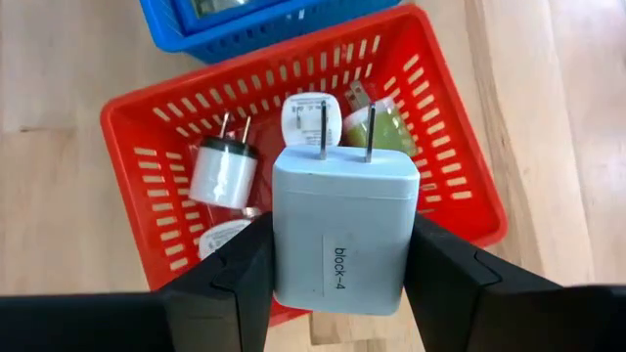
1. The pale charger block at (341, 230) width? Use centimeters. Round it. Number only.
4
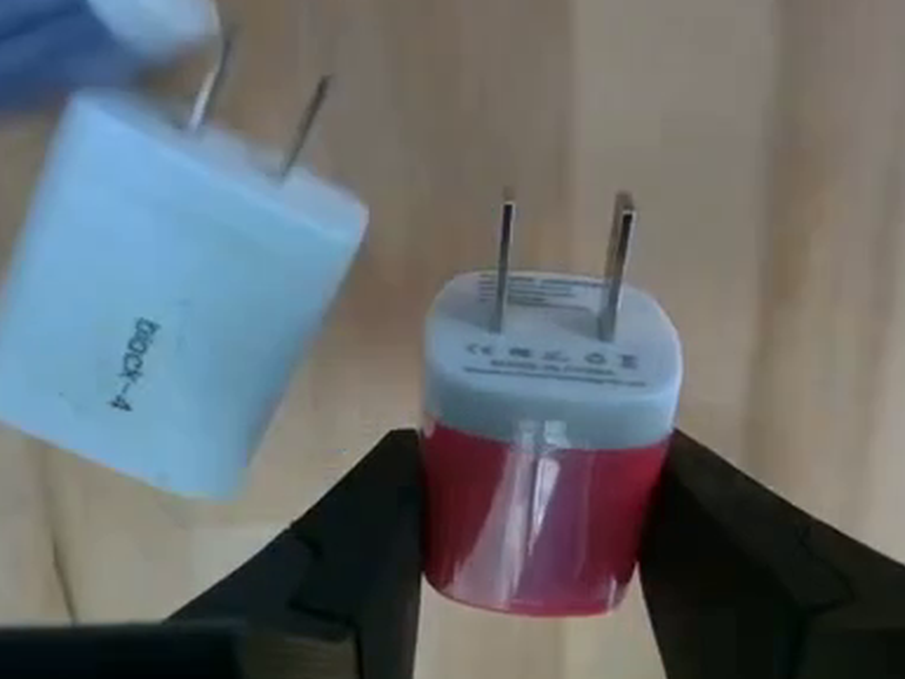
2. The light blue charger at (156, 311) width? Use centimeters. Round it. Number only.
4
